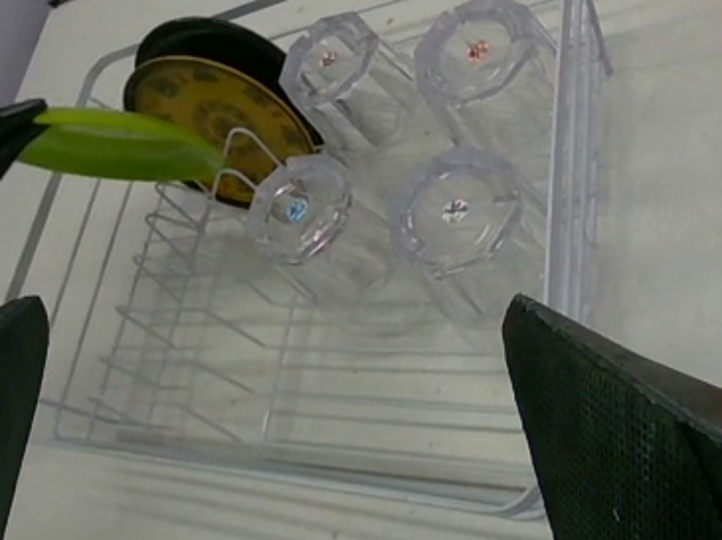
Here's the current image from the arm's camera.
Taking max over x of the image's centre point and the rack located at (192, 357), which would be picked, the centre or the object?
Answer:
the centre
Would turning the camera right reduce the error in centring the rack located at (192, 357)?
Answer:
no
